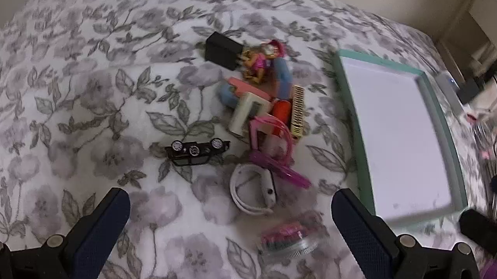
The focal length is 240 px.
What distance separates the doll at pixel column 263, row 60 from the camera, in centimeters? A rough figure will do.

approx. 34 cm

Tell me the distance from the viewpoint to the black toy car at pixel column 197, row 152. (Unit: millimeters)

approx. 253 mm

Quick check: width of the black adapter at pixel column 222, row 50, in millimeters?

approx. 56 mm

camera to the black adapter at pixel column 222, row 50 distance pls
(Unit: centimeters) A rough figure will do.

approx. 33 cm

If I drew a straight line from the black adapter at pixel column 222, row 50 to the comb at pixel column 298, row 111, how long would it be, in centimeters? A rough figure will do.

approx. 13 cm

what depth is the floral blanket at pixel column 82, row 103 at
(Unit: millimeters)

approx. 303 mm

